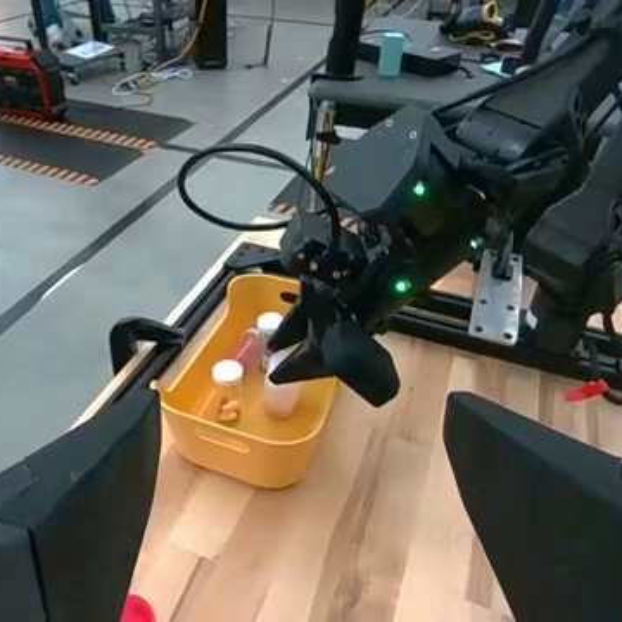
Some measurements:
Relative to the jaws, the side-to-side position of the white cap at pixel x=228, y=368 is 0.035 metres left.
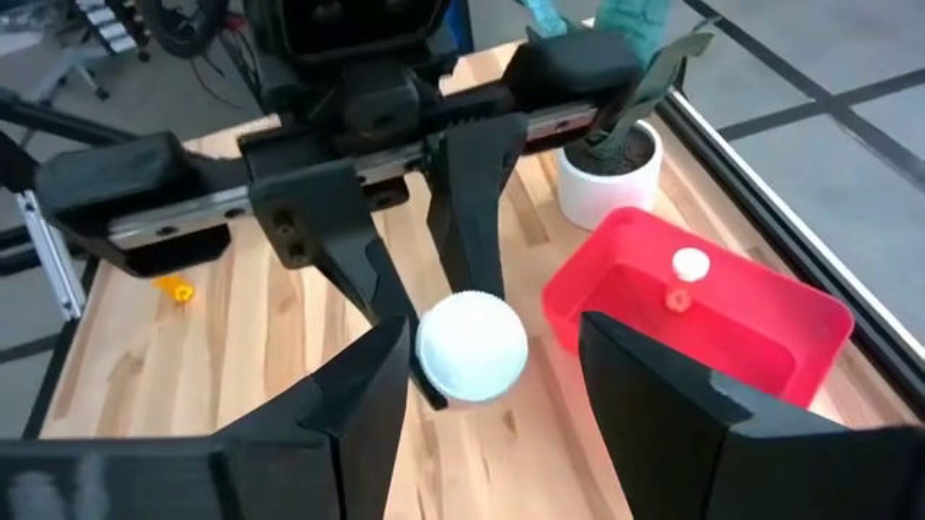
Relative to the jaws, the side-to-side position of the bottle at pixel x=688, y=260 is 0.166 metres right.
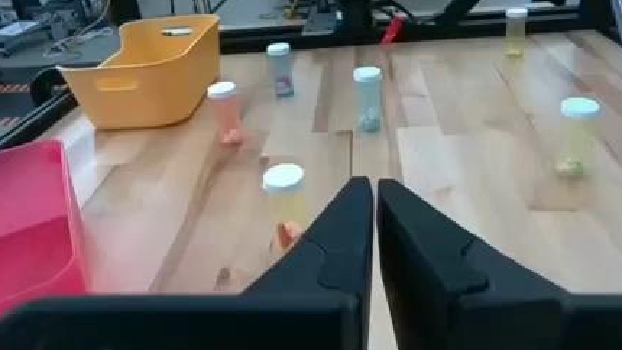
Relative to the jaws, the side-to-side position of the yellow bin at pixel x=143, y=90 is 0.202 metres left.
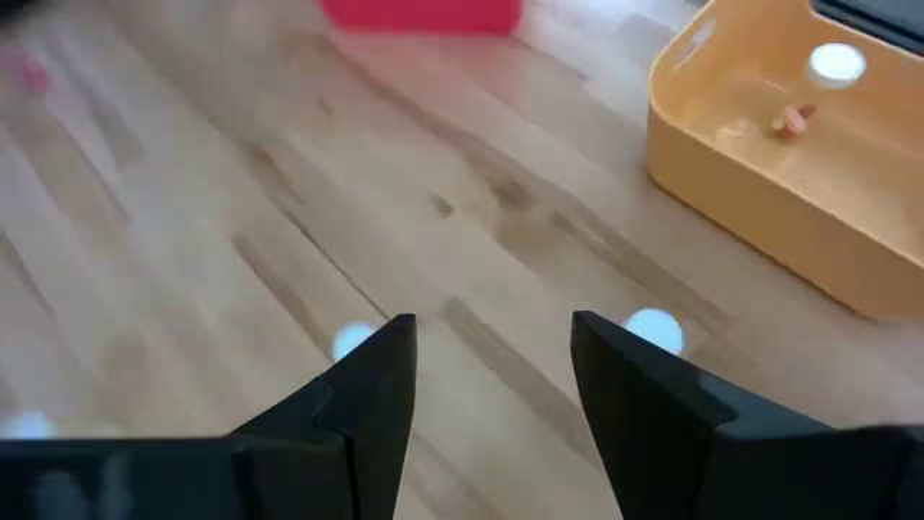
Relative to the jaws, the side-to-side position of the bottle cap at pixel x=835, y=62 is 0.194 metres right.
